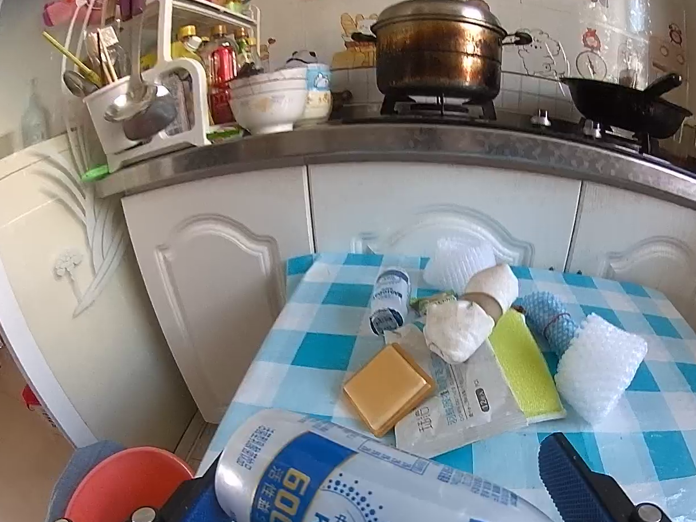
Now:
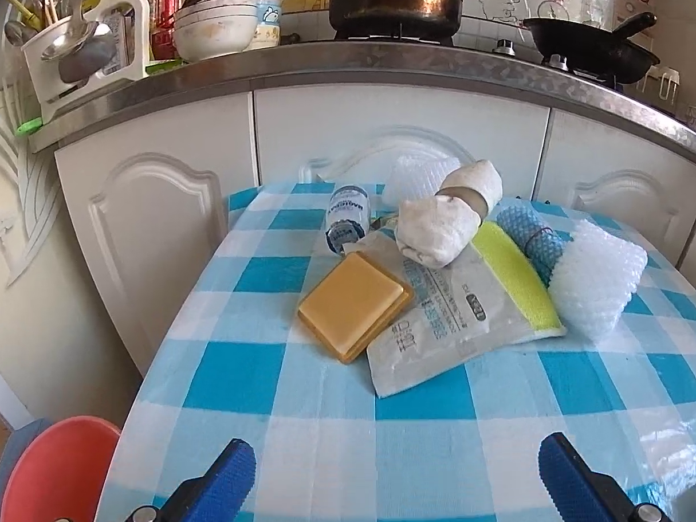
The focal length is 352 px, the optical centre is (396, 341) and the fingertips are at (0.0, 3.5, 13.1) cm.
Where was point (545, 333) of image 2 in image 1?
[546, 417]
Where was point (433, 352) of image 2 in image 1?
[445, 434]
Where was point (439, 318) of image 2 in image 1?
[452, 407]
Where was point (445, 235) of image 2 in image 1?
[461, 339]
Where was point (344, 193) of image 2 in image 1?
[387, 279]
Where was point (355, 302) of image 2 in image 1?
[388, 388]
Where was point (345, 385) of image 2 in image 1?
[375, 454]
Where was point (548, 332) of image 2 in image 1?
[549, 415]
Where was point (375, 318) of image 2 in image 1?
[402, 404]
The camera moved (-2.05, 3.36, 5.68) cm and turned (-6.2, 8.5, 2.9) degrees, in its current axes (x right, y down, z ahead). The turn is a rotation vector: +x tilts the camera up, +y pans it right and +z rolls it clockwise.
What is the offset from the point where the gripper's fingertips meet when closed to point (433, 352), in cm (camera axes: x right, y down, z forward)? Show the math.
In image 1: (445, 434)
Lens distortion: too large to triangulate
Depth ≈ 19.7 cm
Right of the camera = (x − centre x) × depth / focal length = (433 − 396) × 19.7 / 352 = 2.1 cm
Down from the camera = (y − centre y) × depth / focal length = (352 − 341) × 19.7 / 352 = 0.6 cm
Offset = (right, down, depth) − fingertips = (2.1, 0.6, 19.7) − (0.0, 3.5, 13.1) = (2.1, -2.9, 6.6) cm
Between the fingers? no
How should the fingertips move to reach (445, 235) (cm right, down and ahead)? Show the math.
In image 1: (461, 339)
Lens distortion: too large to triangulate
Depth ≈ 20.5 cm
Right of the camera ≈ 3.0 cm
Down from the camera ≈ -6.5 cm
Offset = (right, down, depth) − fingertips = (3.0, -6.5, 20.5) − (0.0, 3.5, 13.1) = (3.0, -10.0, 7.4) cm
Between the fingers? no
